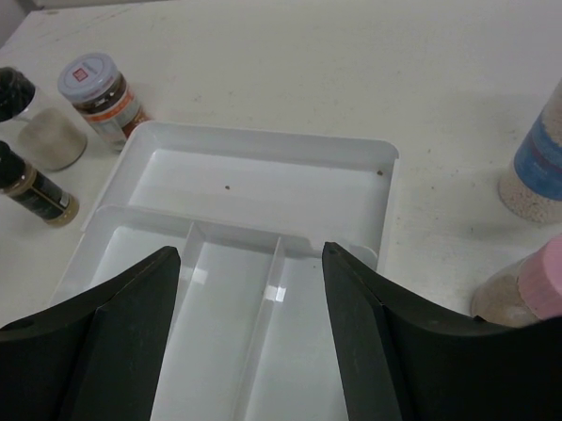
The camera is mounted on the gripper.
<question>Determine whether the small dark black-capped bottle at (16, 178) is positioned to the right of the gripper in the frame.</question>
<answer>No.</answer>
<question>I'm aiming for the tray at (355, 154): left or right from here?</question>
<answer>Right.</answer>
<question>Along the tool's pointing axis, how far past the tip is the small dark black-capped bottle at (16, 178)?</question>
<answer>156 mm.</answer>
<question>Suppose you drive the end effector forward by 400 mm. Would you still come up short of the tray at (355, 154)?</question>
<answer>No.</answer>
